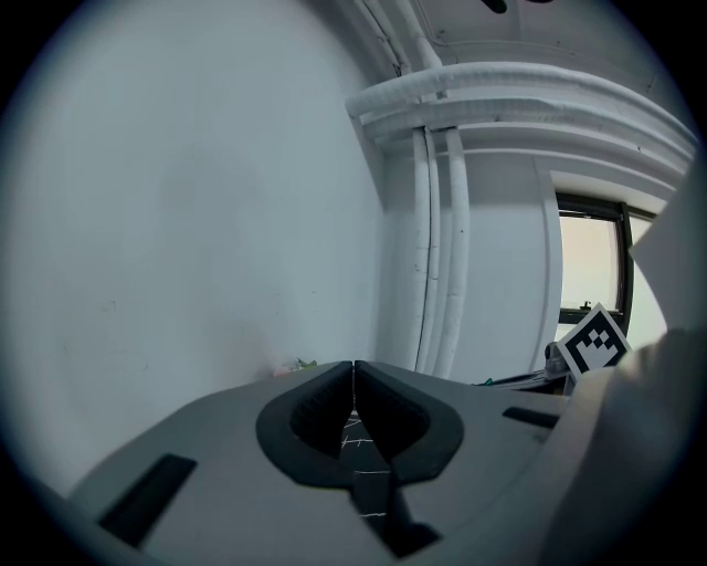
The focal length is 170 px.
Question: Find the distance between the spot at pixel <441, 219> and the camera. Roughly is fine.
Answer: 93 centimetres.

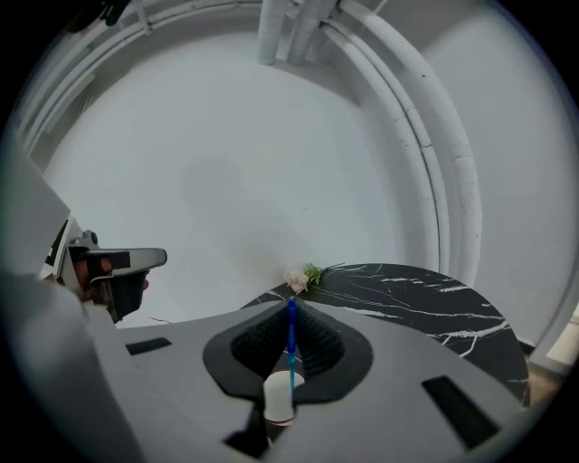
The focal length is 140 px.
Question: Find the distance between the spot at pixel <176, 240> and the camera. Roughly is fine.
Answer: 51 centimetres.

